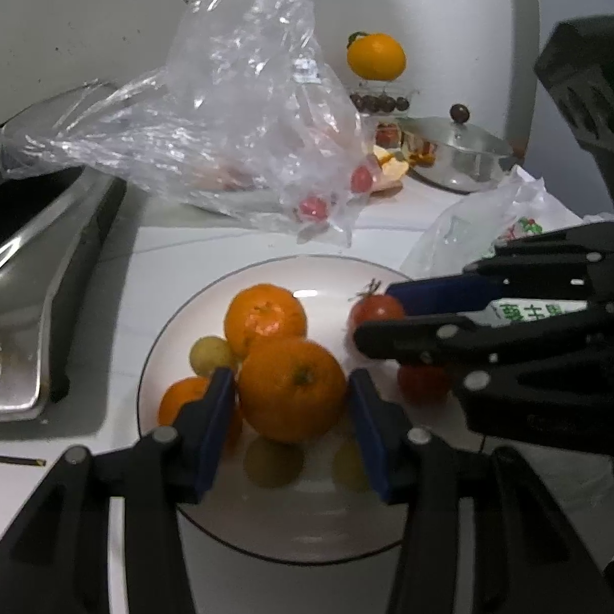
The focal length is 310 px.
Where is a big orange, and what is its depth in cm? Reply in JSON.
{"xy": [292, 387], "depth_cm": 9.8}
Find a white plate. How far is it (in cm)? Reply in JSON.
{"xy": [312, 522], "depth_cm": 10.8}
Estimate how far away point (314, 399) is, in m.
0.099
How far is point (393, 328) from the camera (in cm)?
11.8
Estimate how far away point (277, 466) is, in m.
0.120
